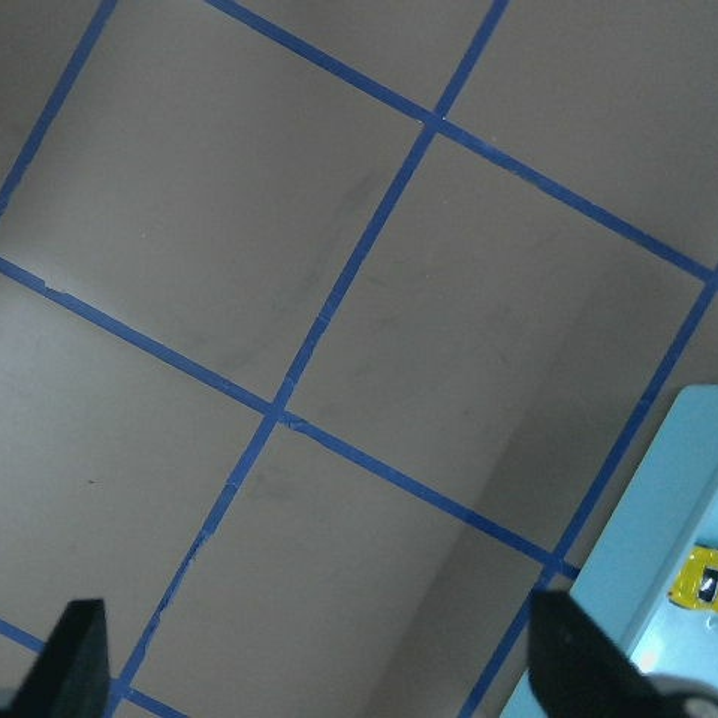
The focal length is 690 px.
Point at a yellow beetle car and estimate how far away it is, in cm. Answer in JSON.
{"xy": [705, 584], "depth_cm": 48.3}
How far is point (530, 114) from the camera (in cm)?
49.4
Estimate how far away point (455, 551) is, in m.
0.516
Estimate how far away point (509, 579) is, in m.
0.517
